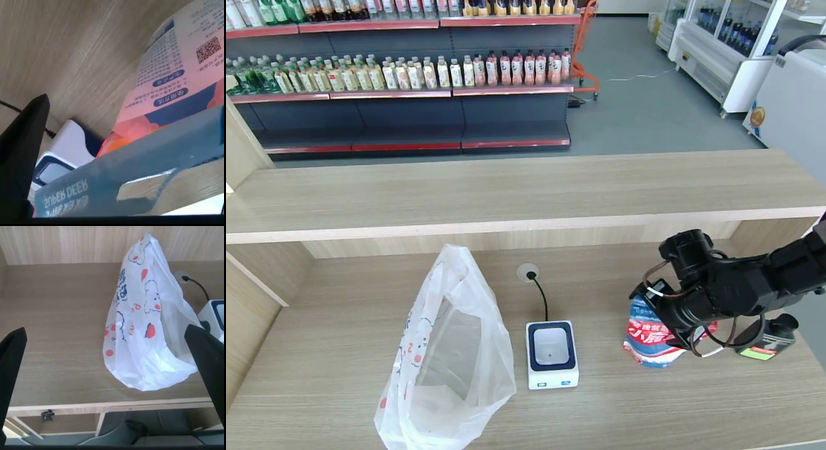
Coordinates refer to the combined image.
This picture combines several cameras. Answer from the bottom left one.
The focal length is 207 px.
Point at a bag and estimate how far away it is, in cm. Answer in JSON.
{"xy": [148, 319], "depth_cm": 39.0}
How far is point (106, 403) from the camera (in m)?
0.439
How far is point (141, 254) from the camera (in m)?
0.475
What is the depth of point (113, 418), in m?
1.111
